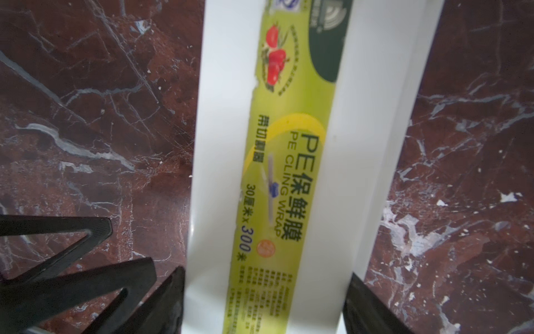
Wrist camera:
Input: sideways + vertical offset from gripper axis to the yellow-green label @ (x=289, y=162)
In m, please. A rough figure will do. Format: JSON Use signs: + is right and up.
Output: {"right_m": 0.01, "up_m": 0.06}
